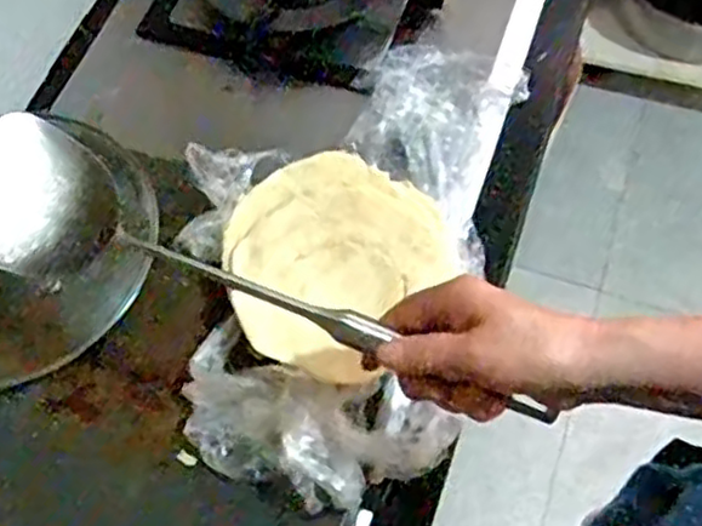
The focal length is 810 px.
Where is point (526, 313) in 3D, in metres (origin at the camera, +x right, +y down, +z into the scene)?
(0.094, 0.027, 0.439)

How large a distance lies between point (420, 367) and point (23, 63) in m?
0.618

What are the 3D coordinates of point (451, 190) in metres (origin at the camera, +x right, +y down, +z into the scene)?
(0.090, -0.065, 0.734)

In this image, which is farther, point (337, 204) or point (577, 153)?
point (577, 153)

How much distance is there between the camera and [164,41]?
2.811 ft

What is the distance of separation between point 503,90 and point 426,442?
1.255 ft

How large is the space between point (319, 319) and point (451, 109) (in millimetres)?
335

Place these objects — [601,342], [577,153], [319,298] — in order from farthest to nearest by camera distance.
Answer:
[577,153]
[319,298]
[601,342]

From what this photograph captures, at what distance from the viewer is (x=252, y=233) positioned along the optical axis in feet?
2.035

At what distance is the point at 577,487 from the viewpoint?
4.237 ft

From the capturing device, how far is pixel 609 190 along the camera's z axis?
1.582 meters

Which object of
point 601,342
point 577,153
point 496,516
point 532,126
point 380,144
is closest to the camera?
point 601,342

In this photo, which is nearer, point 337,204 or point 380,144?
point 337,204

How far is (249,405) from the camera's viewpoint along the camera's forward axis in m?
0.575

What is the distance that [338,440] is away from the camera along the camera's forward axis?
0.562 metres

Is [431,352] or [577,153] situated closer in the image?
[431,352]

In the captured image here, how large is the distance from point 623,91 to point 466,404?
4.441 feet

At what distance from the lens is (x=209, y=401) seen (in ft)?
1.933

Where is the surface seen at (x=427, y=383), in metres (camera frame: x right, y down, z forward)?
(0.043, 0.069, 0.463)

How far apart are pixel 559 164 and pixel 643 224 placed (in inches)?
8.06

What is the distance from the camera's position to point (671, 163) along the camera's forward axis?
1577mm

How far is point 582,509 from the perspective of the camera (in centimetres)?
129.1

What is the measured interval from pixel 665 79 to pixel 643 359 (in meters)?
1.368
